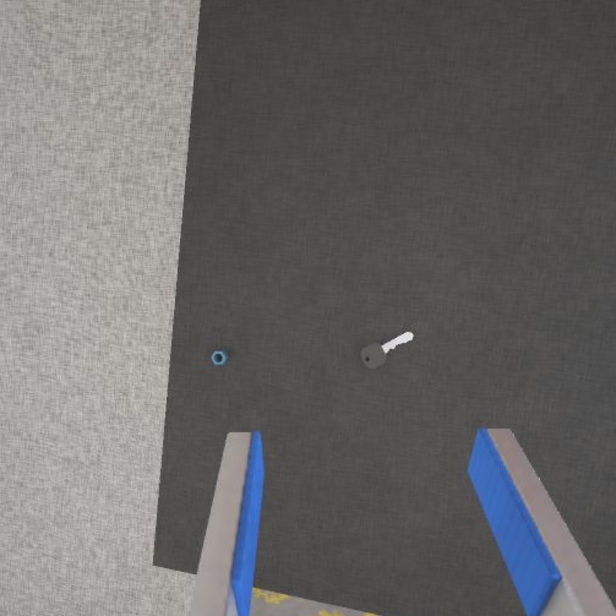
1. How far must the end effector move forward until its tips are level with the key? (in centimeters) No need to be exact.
26 cm.
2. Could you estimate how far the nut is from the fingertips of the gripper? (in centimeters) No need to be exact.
33 cm.
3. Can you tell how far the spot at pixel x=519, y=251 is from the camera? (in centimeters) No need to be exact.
38 cm.
